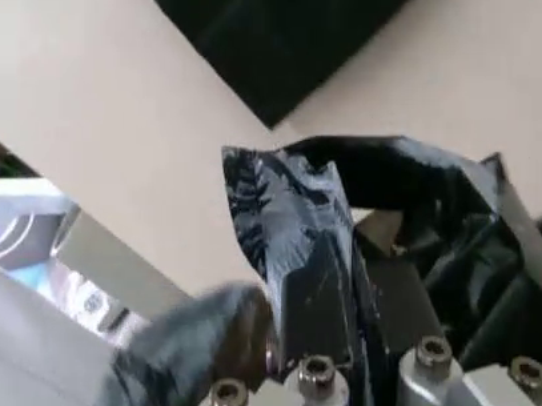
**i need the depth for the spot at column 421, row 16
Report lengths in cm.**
Around 50 centimeters.

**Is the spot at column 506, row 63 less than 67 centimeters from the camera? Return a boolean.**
True

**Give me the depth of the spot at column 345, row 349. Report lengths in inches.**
Around 4 inches.

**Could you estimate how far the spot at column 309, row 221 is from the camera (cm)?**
Around 13 centimeters.

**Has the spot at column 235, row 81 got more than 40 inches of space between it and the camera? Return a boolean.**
False

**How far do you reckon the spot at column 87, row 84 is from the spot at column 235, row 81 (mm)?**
Around 236 millimeters.

